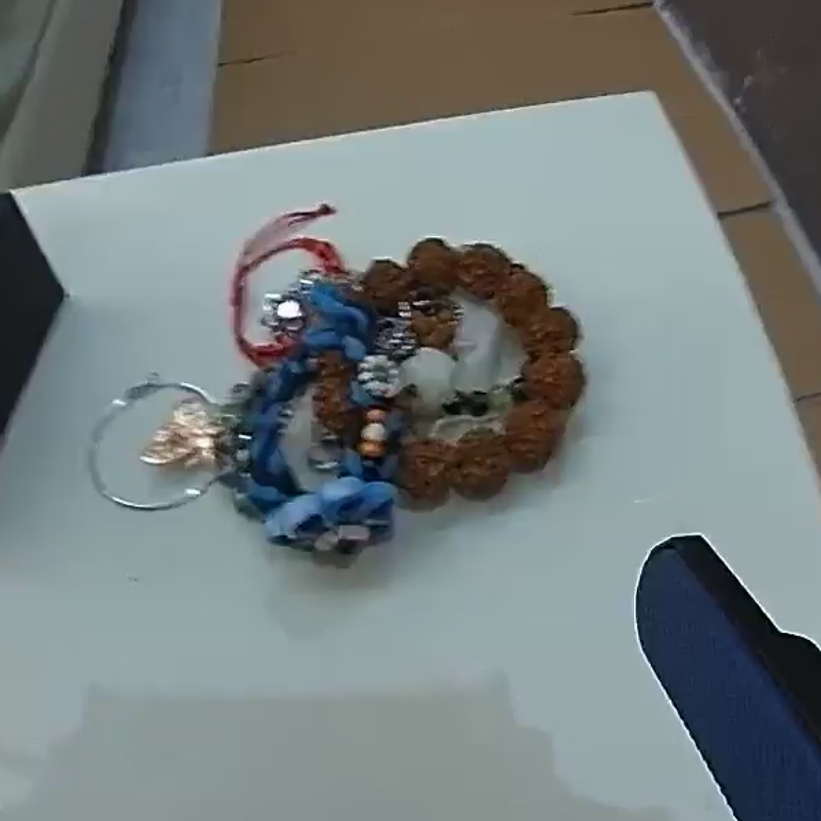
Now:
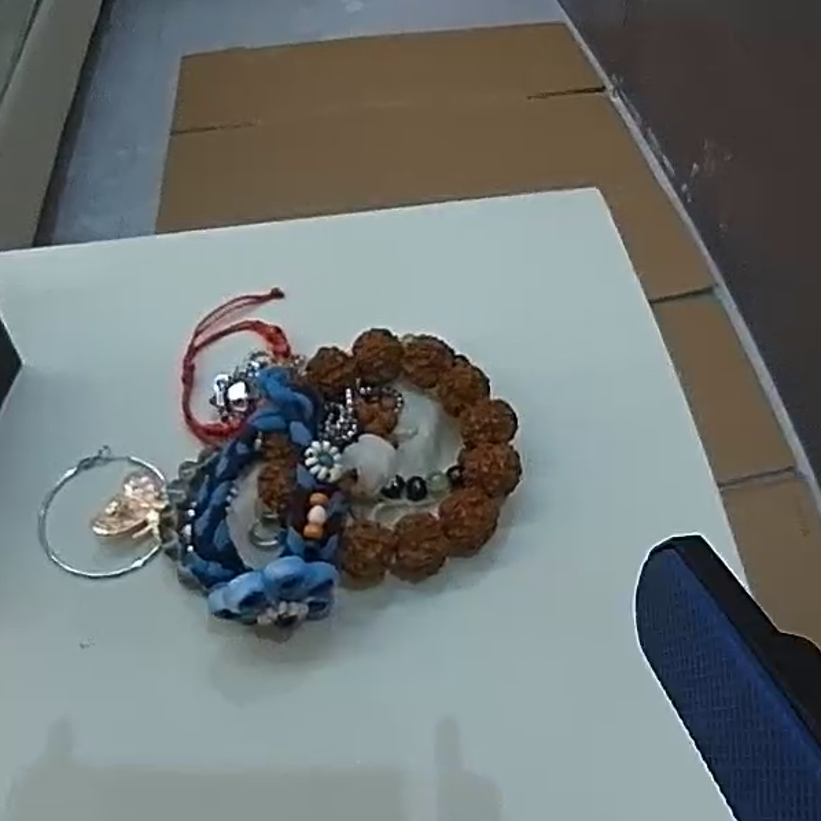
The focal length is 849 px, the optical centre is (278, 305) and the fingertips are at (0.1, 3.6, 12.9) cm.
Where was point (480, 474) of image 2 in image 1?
[544, 385]
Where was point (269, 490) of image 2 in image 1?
[325, 410]
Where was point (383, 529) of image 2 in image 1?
[445, 446]
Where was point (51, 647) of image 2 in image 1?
[102, 582]
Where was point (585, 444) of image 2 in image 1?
[652, 353]
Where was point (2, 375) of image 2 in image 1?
[44, 307]
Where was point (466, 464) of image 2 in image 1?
[528, 376]
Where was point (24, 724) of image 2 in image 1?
[74, 665]
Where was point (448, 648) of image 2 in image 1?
[515, 570]
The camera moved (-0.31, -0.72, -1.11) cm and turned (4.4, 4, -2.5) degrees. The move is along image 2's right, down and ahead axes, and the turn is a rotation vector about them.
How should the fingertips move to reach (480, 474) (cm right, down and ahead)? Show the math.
Same point in image 1: (544, 385)
Lens distortion: too large to triangulate
Depth by eye ≈ 25.7 cm
Right of the camera ≈ 6.3 cm
Down from the camera ≈ 5.3 cm
Offset = (right, down, depth) - fingertips = (6.3, 5.3, 25.7) - (0.1, 3.6, 12.9) = (6.2, 1.7, 12.8) cm
Between the fingers? no
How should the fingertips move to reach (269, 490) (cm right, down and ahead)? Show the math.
Same point in image 1: (325, 410)
Lens distortion: too large to triangulate
Depth by eye ≈ 26.2 cm
Right of the camera = (x - centre x) · depth / focal length = (269 - 278) · 26.2 / 849 = -0.3 cm
Down from the camera = (y - centre y) · depth / focal length = (490 - 305) · 26.2 / 849 = 5.7 cm
Offset = (right, down, depth) - fingertips = (-0.3, 5.7, 26.2) - (0.1, 3.6, 12.9) = (-0.4, 2.1, 13.3) cm
Between the fingers? no
